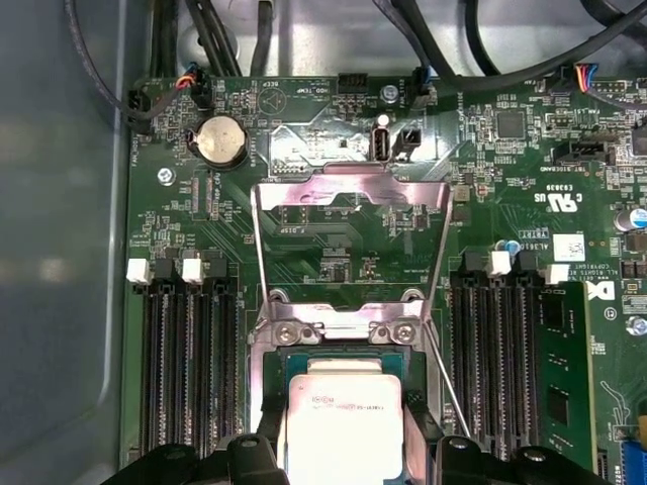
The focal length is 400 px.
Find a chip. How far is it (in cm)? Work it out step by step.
Pixel: (511, 126)
Opposite edges: (497, 124), (524, 124)
Apparent span = 524 − 497 = 27 px
Actual span ≈ 1.1 cm
Distance from the camera = focal length × actual span ÷ apparent span = 400 × 1.1 ÷ 27 = 16.3 cm
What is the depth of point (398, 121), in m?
0.17
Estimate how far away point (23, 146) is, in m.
0.11
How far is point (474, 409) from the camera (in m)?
0.16
